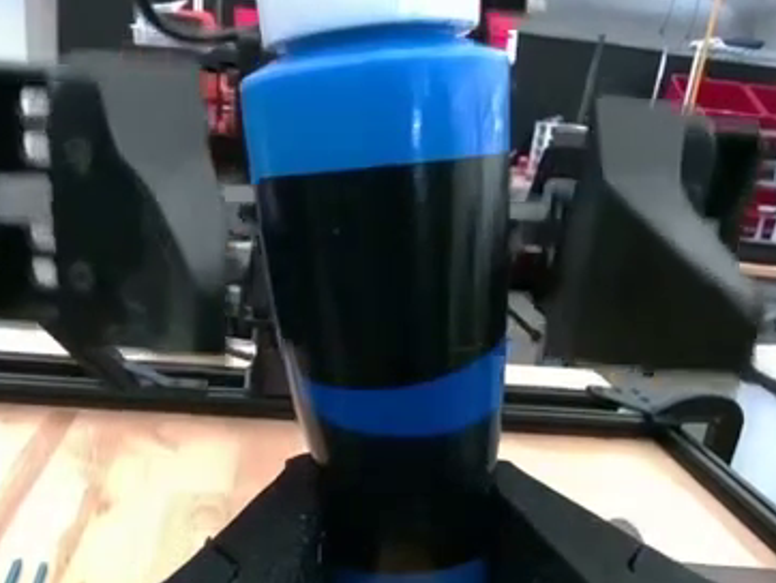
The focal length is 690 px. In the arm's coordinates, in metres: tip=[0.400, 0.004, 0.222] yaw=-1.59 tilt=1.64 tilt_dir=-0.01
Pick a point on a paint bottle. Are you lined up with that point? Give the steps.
Paint bottle: at (382, 260)
Where the gripper would land, going straight down: below the image
Gap right in the image: about -0.008 m
Gap up in the image: about -0.016 m, after correcting for the viewing angle (in raw pixels, the point is above the landing spot)
Image right, in the arm's axes = (cos(yaw), sin(yaw)) = (cos(-1.59), sin(-1.59)) = (-0.019, -1.000)
Image up, in the arm's axes = (-sin(yaw), cos(yaw)) = (1.000, -0.019)
Move = gap right * image right + gap up * image up = -0.008 * (-0.019, -1.000) + (-0.016) * (1.000, -0.019) = (-0.016, 0.008) m
Goal = tip + move = (0.400, 0.004) + (-0.016, 0.008) = (0.384, 0.012) m
Length of the move = sqrt((-0.016)^2 + 0.008^2) = 0.018 m
Lined up (within 0.02 m)? 0.018 < 0.02, so yes
